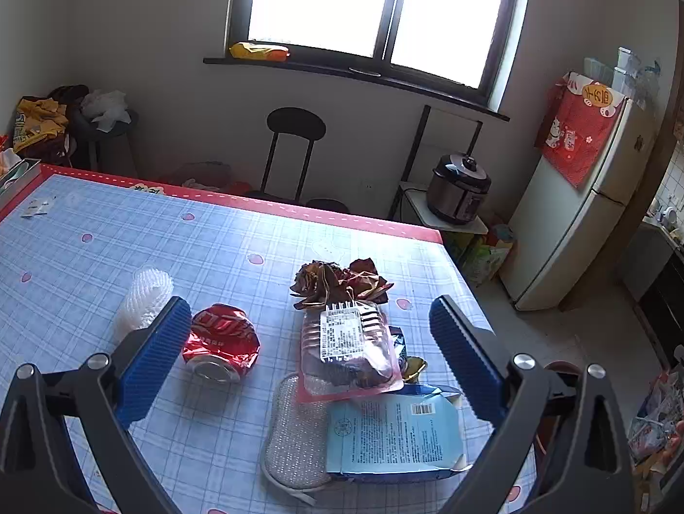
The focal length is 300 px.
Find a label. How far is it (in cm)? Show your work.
Location: (341, 325)
Edge pixels: (321, 335), (362, 332)
Apparent size = √((362 - 321)² + (335 - 332)²) = 41 px
Real size ≈ 4.9 cm
Depth = focal length · real size / apparent size = 300 · 4.9 / 41 = 35.9 cm
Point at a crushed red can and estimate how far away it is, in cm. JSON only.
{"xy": [209, 353], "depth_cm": 32.9}
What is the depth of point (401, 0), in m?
1.12
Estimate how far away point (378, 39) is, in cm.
126.2
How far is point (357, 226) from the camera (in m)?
0.66
